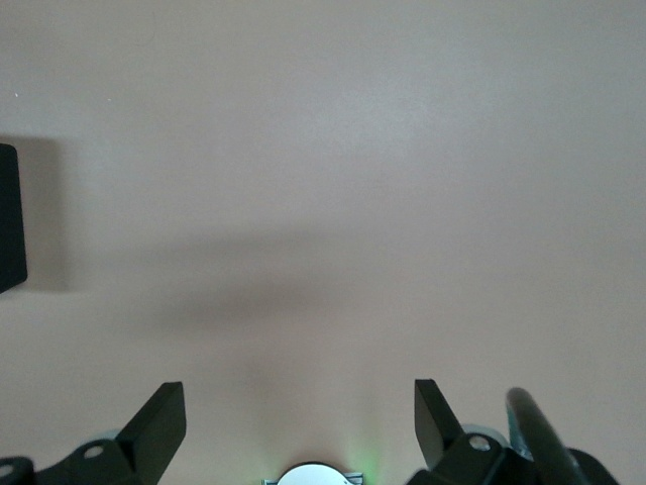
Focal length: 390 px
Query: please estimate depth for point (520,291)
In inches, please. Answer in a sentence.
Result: Point (520,291) has a depth from the camera of 25.7 inches.
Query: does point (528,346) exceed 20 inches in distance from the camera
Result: Yes
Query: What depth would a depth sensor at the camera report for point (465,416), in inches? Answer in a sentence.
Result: Point (465,416) has a depth from the camera of 27.6 inches.
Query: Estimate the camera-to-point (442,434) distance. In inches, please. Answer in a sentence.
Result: From where the picture was taken, point (442,434) is about 4.5 inches away.
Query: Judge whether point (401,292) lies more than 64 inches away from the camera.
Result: No
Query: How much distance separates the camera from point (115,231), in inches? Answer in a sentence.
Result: The estimated depth of point (115,231) from the camera is 25.3 inches.
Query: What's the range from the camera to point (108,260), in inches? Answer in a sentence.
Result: Seen from the camera, point (108,260) lies at a depth of 25.6 inches.
